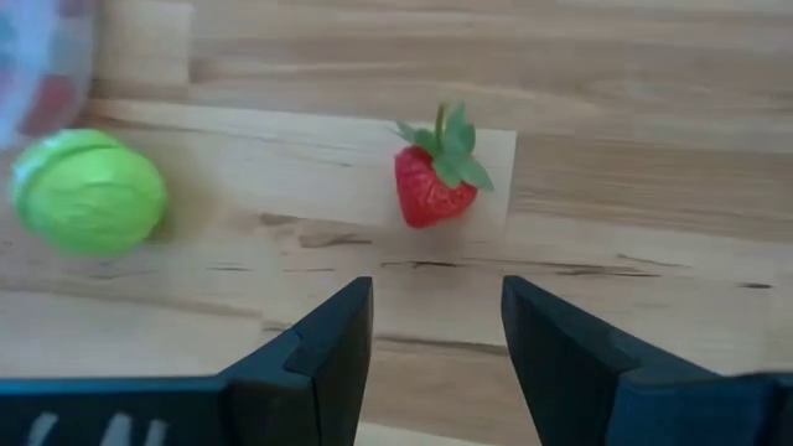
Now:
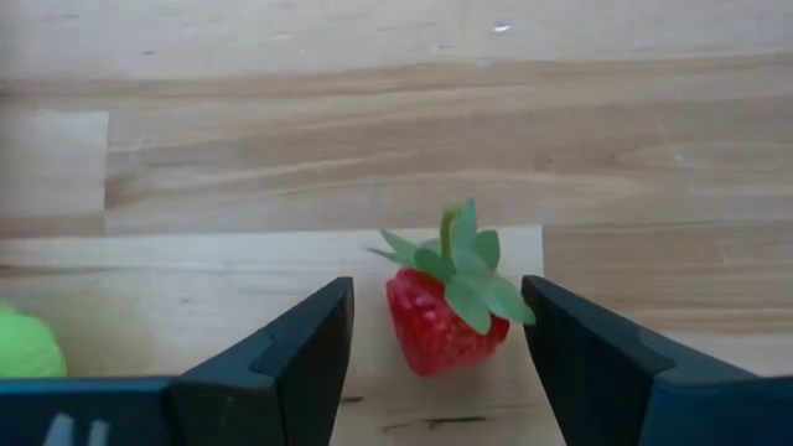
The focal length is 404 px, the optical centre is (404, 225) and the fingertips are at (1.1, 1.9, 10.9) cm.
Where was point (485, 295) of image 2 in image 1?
[461, 170]
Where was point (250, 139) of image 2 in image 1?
[299, 39]
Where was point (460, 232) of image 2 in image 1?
[451, 124]
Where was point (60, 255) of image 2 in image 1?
[155, 116]
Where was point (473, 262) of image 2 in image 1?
[457, 146]
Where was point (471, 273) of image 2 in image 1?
[454, 154]
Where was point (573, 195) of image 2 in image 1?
[544, 111]
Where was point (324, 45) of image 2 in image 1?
out of view
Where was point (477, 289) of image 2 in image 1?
[456, 166]
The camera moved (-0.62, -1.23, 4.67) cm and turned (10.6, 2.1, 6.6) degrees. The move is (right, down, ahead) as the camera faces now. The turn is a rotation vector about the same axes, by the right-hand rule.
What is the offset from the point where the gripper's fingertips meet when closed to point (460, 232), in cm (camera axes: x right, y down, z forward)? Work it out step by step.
In image 1: (451, 124)
Lens distortion: small
With the camera's turn undone = (451, 124) rotated by (-10.6, -2.1, -6.6) degrees = (428, 197)
Disparity in y = 197 − 232 = -35 px
Pixels from centre = 197 − 225 = -28 px
Depth = (focal length × move down − pixels from centre × move ahead) ÷ disparity = (404 × (-1.23) − (-28) × 4.67) ÷ (-35) = (-496.92 − (-130.76)) ÷ (-35) = -366.16 ÷ (-35) = 10.5 cm
Right of the camera = (x − centre x) × depth ÷ focal length = (460 − 404) × 10.5 ÷ 404 = 1.5 cm
Down from the camera = (y − centre y) × depth ÷ focal length = (232 − 225) × 10.5 ÷ 404 = 0.2 cm
From the fingertips = (right, down, depth) − fingertips = (1.5, 0.2, 10.5) − (1.1, 1.9, 10.9) = (0.4, -1.7, -0.4) cm
Is that point where the fingertips would close? maybe
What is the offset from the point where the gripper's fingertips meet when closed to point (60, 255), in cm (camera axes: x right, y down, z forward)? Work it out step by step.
In image 1: (155, 116)
Lens distortion: small
With the camera's turn undone = (155, 116) rotated by (-10.6, -2.1, -6.6) degrees = (134, 221)
Disparity in x = 134 − 60 = 74 px
Pixels from centre = 134 − 404 = -270 px
Depth = (focal length × move right − pixels from centre × move ahead) ÷ disparity = (404 × (-0.62) − (-270) × 4.67) ÷ 74 = (-250.48 − (-1260.9)) ÷ 74 = 1010.42 ÷ 74 = 13.7 cm
Right of the camera = (x − centre x) × depth ÷ focal length = (60 − 404) × 13.7 ÷ 404 = -11.7 cm
Down from the camera = (y − centre y) × depth ÷ focal length = (255 − 225) × 13.7 ÷ 404 = 1.0 cm
From the fingertips = (right, down, depth) − fingertips = (-11.7, 1.0, 13.7) − (1.1, 1.9, 10.9) = (-12.8, -0.9, 2.8) cm
Is that point where the fingertips would close? no
